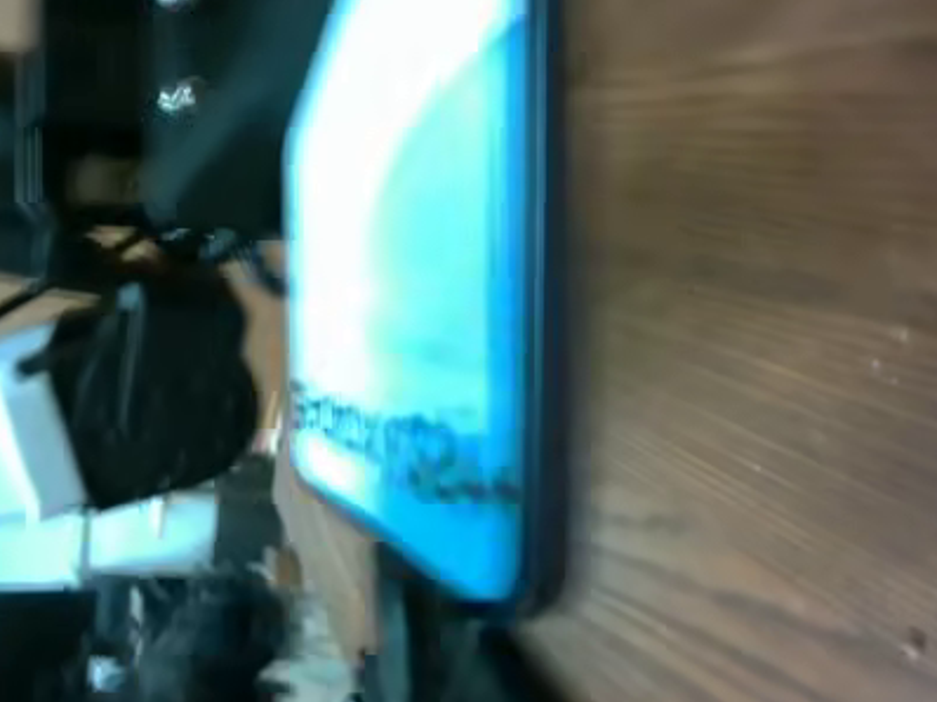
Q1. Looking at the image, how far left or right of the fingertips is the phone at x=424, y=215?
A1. 0.007 m to the right.

